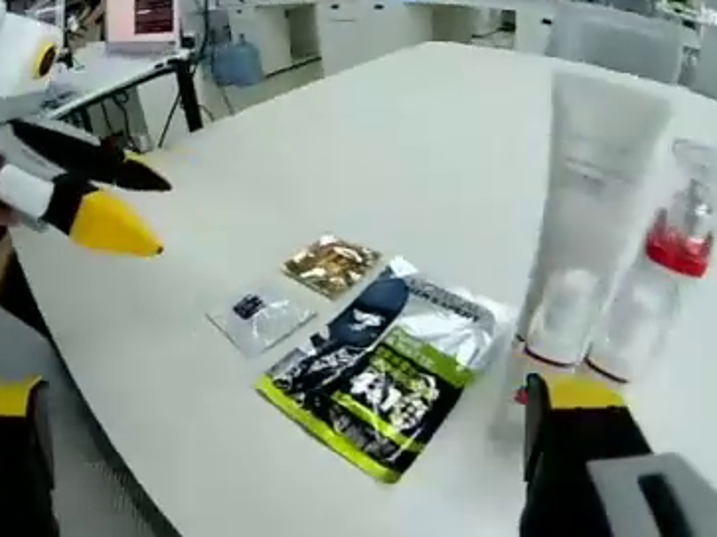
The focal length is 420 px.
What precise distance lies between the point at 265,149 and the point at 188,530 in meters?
0.490

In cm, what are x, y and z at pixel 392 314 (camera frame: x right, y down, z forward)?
(2.5, 3.4, 30.5)

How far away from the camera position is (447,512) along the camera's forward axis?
0.195m

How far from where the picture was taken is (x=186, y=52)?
0.571 metres

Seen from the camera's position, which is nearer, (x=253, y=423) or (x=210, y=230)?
(x=253, y=423)

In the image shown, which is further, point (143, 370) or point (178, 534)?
point (143, 370)

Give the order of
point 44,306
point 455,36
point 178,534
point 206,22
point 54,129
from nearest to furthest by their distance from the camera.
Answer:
point 178,534
point 54,129
point 44,306
point 455,36
point 206,22

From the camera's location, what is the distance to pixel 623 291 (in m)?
0.152

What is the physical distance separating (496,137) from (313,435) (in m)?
0.462

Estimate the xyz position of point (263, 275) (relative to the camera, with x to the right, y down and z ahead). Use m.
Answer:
(-0.081, 0.007, 0.352)

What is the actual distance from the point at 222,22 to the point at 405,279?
3875 millimetres

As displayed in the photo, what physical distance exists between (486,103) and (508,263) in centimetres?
41.6

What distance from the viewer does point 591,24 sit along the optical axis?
0.890 m

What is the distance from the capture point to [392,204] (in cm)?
42.6

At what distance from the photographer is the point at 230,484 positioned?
0.690ft

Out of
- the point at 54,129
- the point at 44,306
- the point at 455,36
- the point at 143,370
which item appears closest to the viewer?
the point at 54,129

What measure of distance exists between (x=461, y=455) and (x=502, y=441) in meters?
0.026

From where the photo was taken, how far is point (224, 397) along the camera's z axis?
0.846ft

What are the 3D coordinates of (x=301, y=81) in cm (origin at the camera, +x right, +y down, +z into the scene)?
(-45.5, -156.5, 322.1)

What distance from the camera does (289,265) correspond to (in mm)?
360

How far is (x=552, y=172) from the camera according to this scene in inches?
7.11

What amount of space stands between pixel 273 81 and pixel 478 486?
3641mm

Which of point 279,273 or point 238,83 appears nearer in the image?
point 279,273
